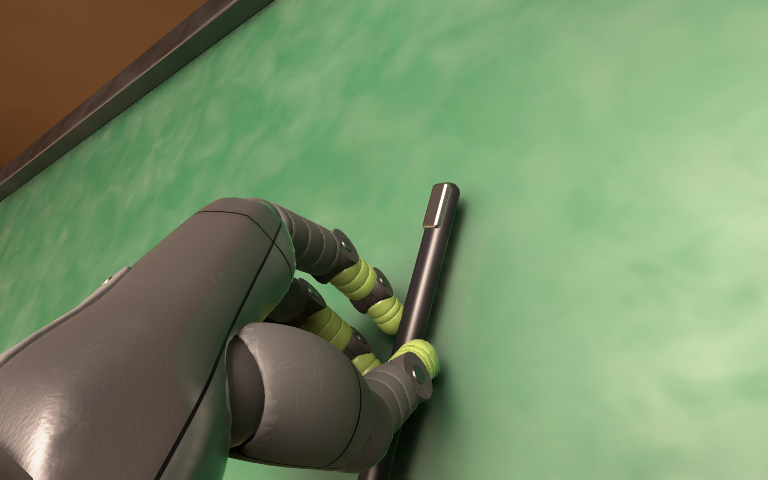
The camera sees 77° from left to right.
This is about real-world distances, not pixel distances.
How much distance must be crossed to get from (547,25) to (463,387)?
175 mm

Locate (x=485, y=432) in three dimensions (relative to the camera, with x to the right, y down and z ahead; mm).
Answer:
(37, 70, 175)

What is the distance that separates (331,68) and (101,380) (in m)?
0.30

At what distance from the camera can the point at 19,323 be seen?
492 mm

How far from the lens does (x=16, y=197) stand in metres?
0.69

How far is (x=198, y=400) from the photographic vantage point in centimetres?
7.9

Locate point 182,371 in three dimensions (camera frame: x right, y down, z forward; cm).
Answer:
(-3.3, 2.2, 8.0)

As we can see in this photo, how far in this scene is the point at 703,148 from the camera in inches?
6.66

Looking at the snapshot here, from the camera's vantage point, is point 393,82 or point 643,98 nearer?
point 643,98

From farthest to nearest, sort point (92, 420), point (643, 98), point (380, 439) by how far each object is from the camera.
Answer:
point (643, 98)
point (380, 439)
point (92, 420)

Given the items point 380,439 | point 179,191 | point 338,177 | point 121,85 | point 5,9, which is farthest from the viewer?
point 5,9

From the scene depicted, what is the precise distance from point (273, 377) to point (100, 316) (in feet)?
0.11

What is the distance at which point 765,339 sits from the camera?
0.14 metres

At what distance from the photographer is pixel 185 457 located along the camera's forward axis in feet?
0.24

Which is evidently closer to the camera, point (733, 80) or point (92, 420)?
point (92, 420)

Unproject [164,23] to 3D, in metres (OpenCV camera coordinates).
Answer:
(-0.757, -0.746, 1.657)

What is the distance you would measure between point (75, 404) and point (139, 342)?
13 mm

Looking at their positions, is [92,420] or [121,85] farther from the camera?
[121,85]

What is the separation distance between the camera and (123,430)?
69 mm

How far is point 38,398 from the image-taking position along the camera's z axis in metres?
0.07

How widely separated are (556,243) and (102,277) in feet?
1.28

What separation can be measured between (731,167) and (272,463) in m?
0.17

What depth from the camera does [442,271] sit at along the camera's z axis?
0.700 feet
